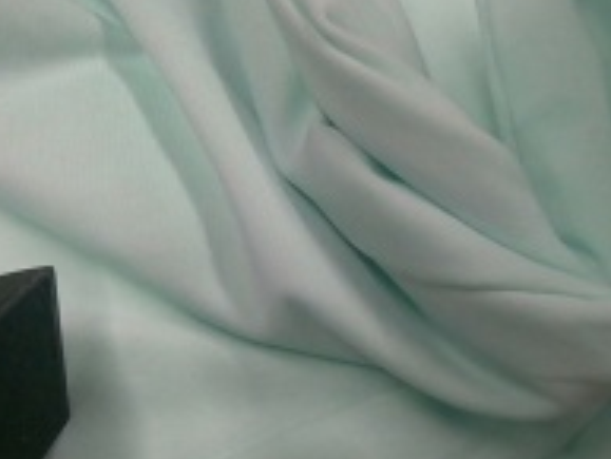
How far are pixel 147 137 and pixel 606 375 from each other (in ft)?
0.23

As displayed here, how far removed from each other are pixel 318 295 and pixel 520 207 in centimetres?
3.0

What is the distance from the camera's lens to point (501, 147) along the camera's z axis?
0.315 ft

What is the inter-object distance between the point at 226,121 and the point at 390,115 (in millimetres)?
24

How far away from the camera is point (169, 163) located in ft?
0.33

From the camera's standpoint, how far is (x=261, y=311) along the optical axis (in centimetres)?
8.8

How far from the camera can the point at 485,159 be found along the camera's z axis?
95 mm

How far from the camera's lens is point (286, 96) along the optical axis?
0.335 ft

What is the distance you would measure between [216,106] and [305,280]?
3.2 cm

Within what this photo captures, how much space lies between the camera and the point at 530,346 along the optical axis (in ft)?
0.27

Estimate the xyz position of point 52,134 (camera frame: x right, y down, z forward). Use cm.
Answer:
(-3.7, -1.4, 10.3)

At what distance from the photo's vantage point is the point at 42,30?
11.4cm

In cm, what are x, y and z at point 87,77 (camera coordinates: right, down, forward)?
(-3.4, -2.4, 11.0)

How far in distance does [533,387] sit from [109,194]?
62 mm

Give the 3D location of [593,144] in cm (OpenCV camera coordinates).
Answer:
(4.1, -1.2, 9.7)

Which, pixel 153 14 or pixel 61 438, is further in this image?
pixel 153 14

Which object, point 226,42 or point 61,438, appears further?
point 226,42

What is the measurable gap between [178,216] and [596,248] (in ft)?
0.18

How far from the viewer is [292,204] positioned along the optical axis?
94 mm

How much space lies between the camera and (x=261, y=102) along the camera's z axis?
0.10 meters

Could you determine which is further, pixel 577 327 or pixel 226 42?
pixel 226 42
